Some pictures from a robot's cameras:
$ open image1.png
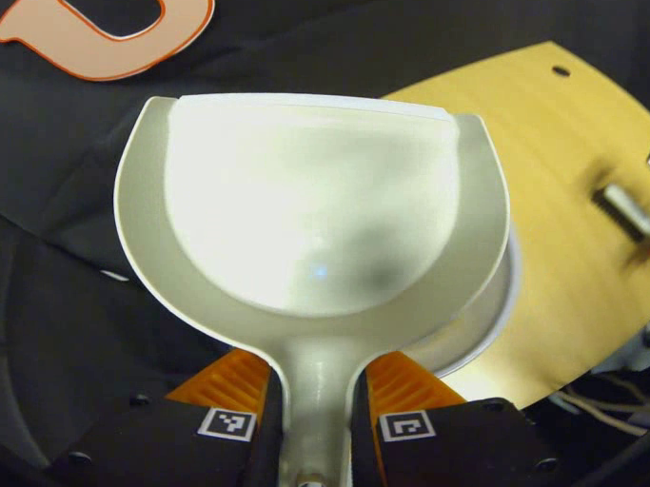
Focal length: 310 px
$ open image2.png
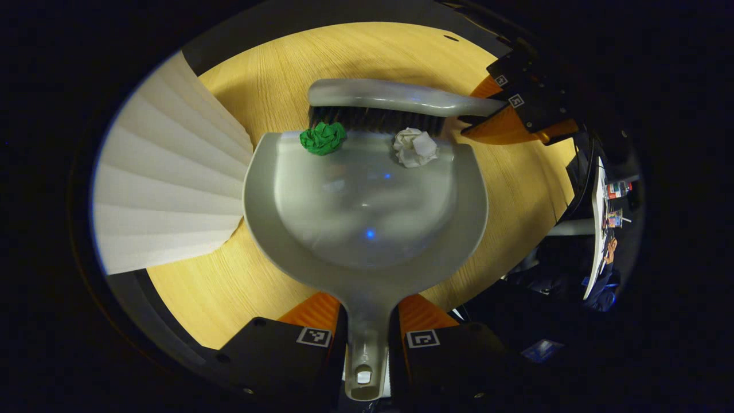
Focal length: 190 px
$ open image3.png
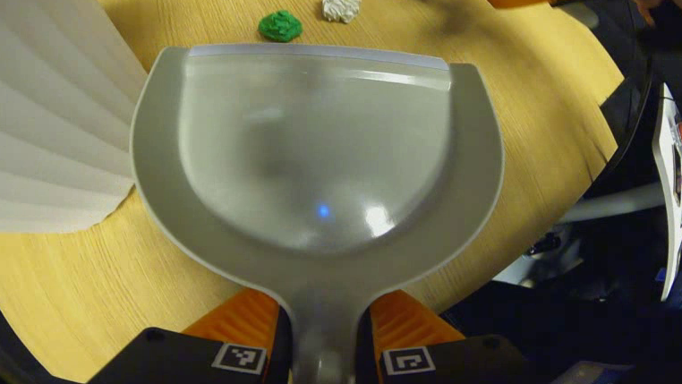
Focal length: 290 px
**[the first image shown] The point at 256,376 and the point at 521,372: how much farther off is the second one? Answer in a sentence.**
The depth gap between the point at 256,376 and the farther point at 521,372 is 0.225 m.

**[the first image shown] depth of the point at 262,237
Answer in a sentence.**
The z-distance from the camera to the point at 262,237 is 0.141 m.

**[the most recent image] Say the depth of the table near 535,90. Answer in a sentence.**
The estimated depth of the table near 535,90 from the camera is 0.242 m.

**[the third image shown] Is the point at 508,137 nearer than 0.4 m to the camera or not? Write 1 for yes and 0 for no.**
1

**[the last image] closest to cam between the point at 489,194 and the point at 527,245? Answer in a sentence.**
Measured from the camera, the closer of the point at 489,194 and the point at 527,245 is the point at 489,194.

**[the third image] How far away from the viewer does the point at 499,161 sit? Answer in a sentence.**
Looking through the camera, the point at 499,161 is about 0.123 m away.

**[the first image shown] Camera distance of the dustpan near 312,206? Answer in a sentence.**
The camera's distance to the dustpan near 312,206 comes out to 0.143 m.

